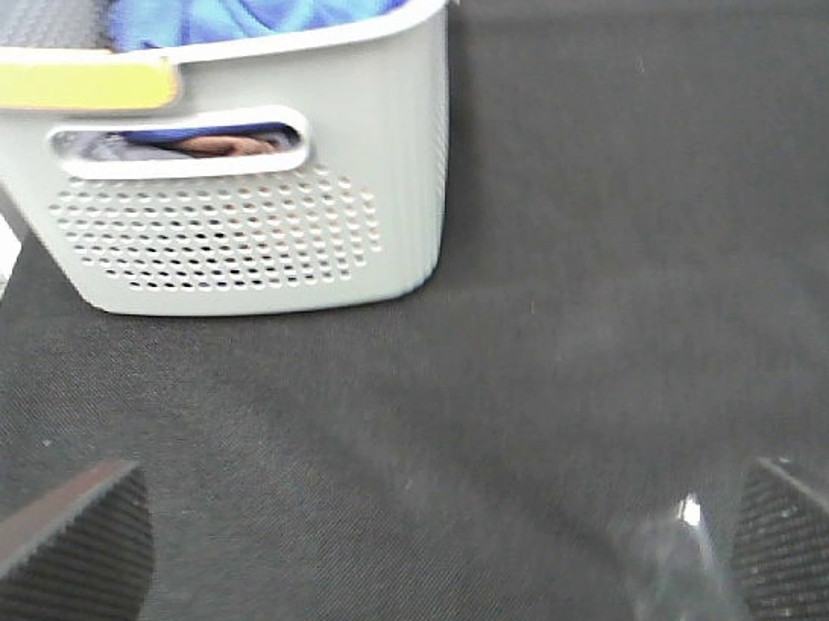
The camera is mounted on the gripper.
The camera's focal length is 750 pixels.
1. Estimate how far from the lens the basket at x=252, y=214 is.
A. 395 millimeters
B. 276 millimeters
C. 193 millimeters
A.
2. What left-right shift would put the TCP in line with the basket at x=252, y=214?
A. right by 98 millimeters
B. left by 98 millimeters
B.
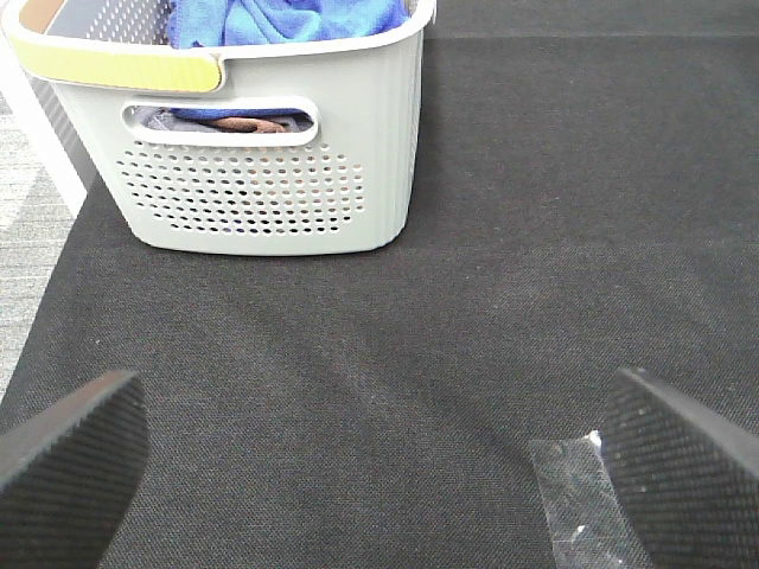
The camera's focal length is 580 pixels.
3. Estimate how far from the lens the basket at x=255, y=178 is.
A. 401 millimeters
B. 73 millimeters
C. 227 millimeters
D. 129 millimeters
A.
4. What left-right shift would put the TCP in line with the basket at x=255, y=178?
A. left by 79 millimeters
B. right by 79 millimeters
A.
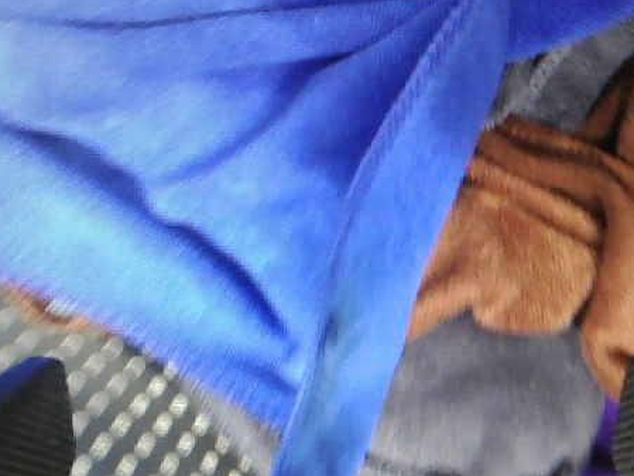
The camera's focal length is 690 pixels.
5. Estimate how far from the lens the towel at x=178, y=129 is.
A. 125 millimeters
B. 181 millimeters
B.
6. What left-right shift would put the TCP in line with the towel at x=178, y=129?
A. left by 42 millimeters
B. right by 42 millimeters
A.
